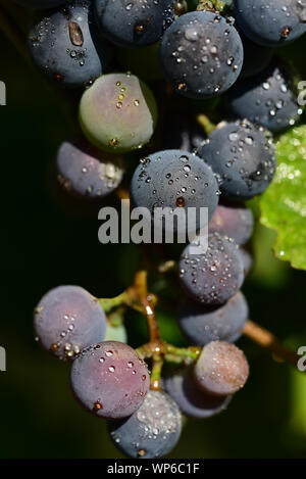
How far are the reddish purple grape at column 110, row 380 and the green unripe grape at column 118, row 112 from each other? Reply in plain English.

The actual distance between the reddish purple grape at column 110, row 380 and the green unripe grape at column 118, row 112 is close to 4.3 cm.

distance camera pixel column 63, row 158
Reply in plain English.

The image puts pixel column 63, row 158 at a depth of 18.0 cm.

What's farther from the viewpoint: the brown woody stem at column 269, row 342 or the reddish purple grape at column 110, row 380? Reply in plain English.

Of the two, the brown woody stem at column 269, row 342 and the reddish purple grape at column 110, row 380, the farther is the brown woody stem.

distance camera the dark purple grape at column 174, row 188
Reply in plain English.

Seen from the camera, the dark purple grape at column 174, row 188 lies at a depth of 16.5 cm.

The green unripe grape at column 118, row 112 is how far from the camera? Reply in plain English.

From the lens, the green unripe grape at column 118, row 112 is about 16.9 cm away.

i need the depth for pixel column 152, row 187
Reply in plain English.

Along the camera's viewing axis, pixel column 152, row 187 is 16.6 cm out.

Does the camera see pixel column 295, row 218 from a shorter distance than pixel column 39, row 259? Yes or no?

Yes.

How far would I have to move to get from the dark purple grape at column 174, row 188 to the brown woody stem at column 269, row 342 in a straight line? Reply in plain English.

The straight-line distance between the dark purple grape at column 174, row 188 and the brown woody stem at column 269, row 342 is 4.1 cm.

